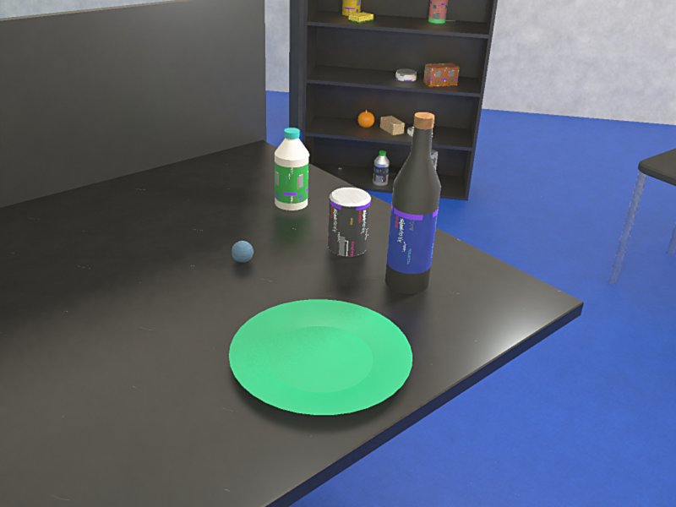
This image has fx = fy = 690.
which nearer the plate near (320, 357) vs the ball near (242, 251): The plate
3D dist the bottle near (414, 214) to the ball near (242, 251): 0.3 m
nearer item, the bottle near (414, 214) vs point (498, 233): The bottle near (414, 214)
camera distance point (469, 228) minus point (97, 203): 1.4 m
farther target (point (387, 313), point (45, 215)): Point (45, 215)
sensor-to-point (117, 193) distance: 1.5 m
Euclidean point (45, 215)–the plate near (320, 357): 0.7 m
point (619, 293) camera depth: 2.4 m
